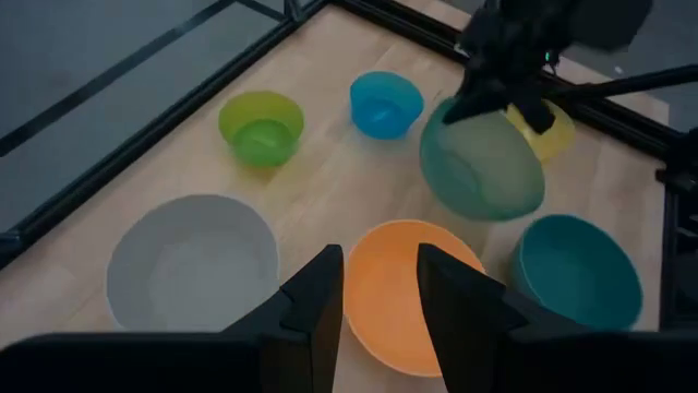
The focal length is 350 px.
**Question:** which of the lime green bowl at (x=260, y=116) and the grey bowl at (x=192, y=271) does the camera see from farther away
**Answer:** The lime green bowl

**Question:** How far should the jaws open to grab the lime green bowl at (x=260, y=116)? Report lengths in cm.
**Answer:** 11.6 cm

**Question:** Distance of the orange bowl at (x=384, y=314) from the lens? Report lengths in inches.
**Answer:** 16.8 in

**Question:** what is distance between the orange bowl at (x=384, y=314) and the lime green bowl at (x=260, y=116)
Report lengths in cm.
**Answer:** 34.5 cm

